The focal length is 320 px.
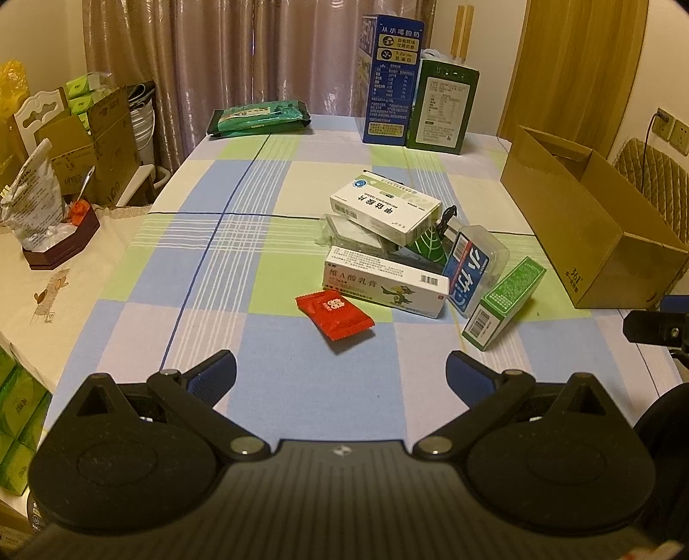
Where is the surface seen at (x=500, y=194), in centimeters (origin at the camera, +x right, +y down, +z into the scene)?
(29.8, -15.4, 54.2)

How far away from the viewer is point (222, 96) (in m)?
1.347

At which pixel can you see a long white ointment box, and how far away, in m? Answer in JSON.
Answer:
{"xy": [385, 286], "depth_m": 0.318}

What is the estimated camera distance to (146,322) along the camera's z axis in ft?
0.955

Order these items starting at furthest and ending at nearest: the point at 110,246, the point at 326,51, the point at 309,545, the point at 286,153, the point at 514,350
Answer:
the point at 326,51
the point at 110,246
the point at 286,153
the point at 514,350
the point at 309,545

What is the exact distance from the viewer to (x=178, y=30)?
104.1 cm

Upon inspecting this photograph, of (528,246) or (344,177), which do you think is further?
(344,177)

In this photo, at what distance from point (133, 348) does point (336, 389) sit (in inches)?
8.04

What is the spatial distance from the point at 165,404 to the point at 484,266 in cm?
28.6

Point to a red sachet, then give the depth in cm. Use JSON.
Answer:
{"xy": [333, 314], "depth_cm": 29.5}

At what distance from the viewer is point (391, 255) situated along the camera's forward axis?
0.391 meters

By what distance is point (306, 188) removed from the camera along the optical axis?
0.492 meters

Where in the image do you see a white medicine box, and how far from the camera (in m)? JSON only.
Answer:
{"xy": [385, 211], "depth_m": 0.359}

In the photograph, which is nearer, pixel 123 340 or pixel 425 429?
pixel 425 429

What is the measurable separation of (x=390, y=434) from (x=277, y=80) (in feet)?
5.139

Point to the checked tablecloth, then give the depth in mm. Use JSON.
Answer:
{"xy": [206, 267], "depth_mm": 356}

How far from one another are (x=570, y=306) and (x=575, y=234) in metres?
0.099

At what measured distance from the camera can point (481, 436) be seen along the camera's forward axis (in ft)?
0.208

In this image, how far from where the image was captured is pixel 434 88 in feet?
1.774

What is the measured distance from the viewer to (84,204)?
30.56 inches

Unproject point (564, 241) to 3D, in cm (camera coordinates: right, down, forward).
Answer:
(31.9, -5.0, 37.9)
